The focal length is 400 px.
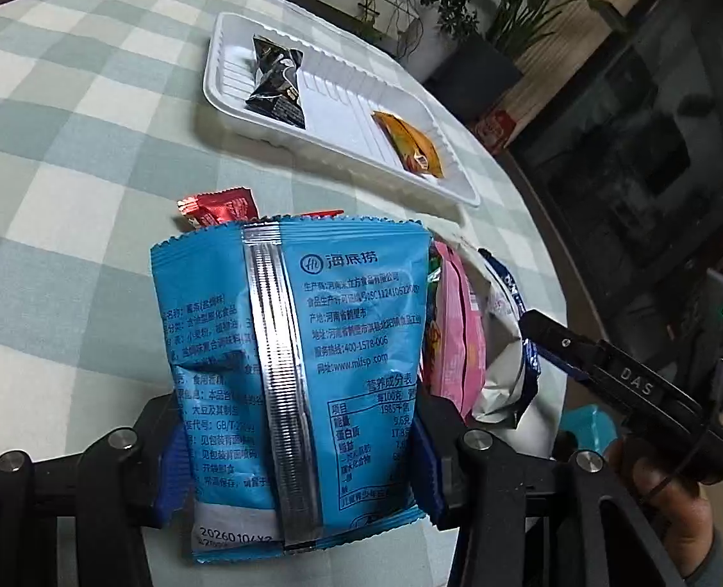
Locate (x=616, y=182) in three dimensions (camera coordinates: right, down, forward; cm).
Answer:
(182.0, -70.8, 228.0)

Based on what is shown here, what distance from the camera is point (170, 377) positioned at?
0.15m

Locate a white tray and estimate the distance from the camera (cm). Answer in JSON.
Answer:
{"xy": [344, 121], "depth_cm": 36.5}

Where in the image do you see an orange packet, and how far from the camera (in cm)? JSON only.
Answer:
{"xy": [415, 143], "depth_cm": 37.6}

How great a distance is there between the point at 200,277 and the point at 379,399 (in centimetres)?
5.2

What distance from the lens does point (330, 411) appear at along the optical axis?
0.297 feet

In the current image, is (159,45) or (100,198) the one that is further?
(159,45)

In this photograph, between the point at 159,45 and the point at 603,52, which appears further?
the point at 603,52

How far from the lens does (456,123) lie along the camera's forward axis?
585 mm

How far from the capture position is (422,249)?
4.07 inches

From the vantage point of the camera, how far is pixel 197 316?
8.5cm

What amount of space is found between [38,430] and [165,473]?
0.08 m

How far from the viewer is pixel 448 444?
88mm

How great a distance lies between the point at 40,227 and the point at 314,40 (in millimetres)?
462

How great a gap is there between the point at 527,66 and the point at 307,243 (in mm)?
2680

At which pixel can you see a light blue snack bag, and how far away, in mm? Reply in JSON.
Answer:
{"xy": [293, 364], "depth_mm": 87}

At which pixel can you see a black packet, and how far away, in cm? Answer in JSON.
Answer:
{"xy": [277, 82], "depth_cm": 26.5}

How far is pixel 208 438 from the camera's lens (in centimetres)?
8.6

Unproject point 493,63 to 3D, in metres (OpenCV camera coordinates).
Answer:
(0.805, -1.267, 1.894)

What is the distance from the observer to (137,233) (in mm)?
175

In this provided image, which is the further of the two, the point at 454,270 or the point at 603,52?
the point at 603,52
